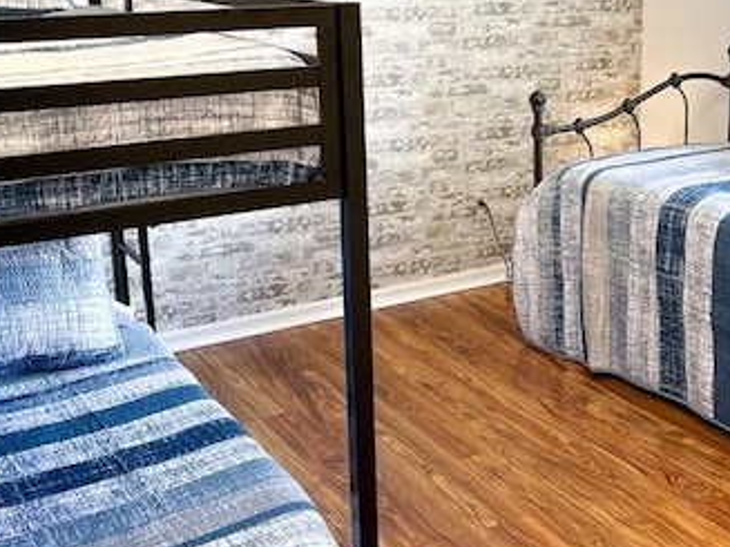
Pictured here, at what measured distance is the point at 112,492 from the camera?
82.2 inches

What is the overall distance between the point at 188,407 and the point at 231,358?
4.02 feet

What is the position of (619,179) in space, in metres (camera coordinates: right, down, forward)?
(0.75, -0.27, 3.15)

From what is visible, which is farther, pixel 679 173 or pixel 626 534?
pixel 679 173

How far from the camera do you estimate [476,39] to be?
389 centimetres

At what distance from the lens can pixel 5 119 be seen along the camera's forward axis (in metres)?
1.61

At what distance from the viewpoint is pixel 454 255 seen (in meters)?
4.10

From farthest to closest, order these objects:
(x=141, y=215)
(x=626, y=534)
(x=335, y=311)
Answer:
(x=335, y=311), (x=626, y=534), (x=141, y=215)

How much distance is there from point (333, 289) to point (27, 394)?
154 centimetres

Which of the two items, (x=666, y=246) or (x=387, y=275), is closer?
(x=666, y=246)

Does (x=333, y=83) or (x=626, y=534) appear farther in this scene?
(x=626, y=534)

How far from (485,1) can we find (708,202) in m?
1.37

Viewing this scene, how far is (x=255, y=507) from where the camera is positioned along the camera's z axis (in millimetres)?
2008

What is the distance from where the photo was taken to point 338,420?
314 centimetres

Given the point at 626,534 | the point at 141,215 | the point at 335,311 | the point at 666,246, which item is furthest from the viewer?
the point at 335,311

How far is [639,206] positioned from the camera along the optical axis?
3.03 metres

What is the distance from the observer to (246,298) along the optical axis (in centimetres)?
376

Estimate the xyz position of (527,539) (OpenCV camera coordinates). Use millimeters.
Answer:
(368, 594, 2485)

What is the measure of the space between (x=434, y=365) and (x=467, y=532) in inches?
39.0

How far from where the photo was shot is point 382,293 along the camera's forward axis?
3997 millimetres

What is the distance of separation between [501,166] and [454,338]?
0.77 m

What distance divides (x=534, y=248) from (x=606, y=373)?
1.49ft

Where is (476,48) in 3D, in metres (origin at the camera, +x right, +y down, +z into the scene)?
(0.40, -0.82, 3.90)
